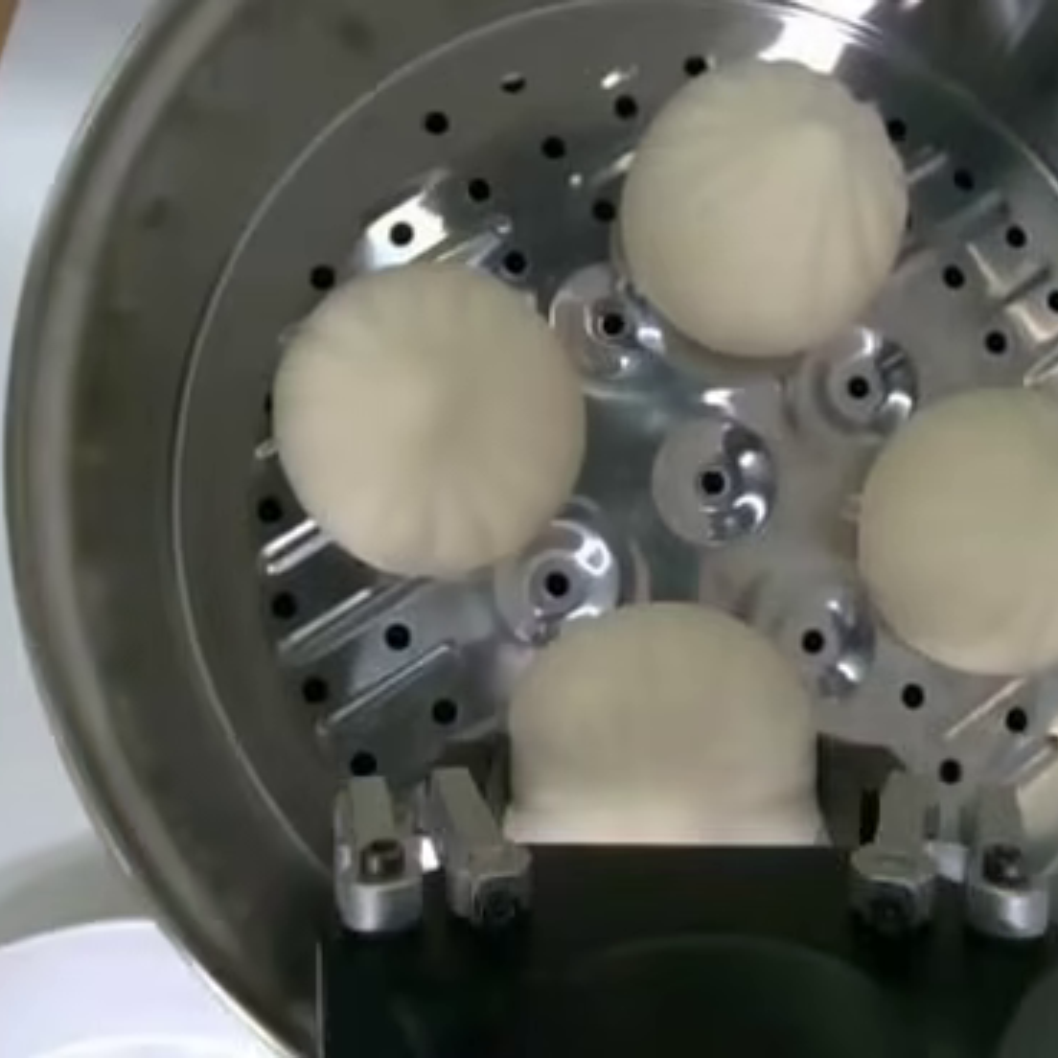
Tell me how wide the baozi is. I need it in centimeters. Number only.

7.1

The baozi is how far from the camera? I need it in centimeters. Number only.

20.4

